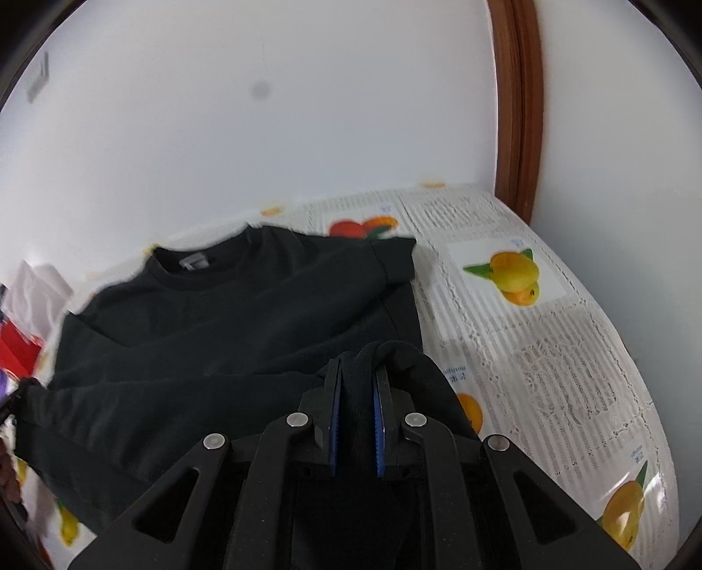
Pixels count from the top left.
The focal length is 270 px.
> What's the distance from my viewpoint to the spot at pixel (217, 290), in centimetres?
around 24.2 centimetres
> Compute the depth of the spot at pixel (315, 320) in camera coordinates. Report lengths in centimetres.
around 19.0 centimetres
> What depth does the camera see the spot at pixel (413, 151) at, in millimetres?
around 348 millimetres
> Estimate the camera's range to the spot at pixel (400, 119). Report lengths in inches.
around 12.3 inches
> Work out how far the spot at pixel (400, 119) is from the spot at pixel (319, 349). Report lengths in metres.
around 0.322 metres
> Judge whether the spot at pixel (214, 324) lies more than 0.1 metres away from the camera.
yes
